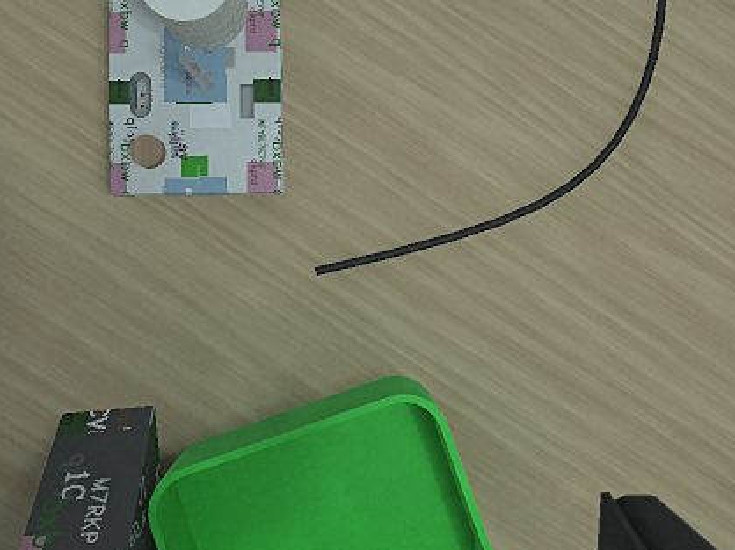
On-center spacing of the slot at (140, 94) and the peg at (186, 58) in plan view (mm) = 30
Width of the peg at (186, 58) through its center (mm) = 5
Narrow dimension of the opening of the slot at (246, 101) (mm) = 6
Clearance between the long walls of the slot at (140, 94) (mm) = 10
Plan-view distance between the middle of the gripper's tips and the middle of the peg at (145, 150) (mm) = 106
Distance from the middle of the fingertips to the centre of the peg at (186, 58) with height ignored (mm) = 119
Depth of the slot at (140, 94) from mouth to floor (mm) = 14
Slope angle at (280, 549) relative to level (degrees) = 0
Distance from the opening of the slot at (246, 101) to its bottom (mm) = 9
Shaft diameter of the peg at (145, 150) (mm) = 14
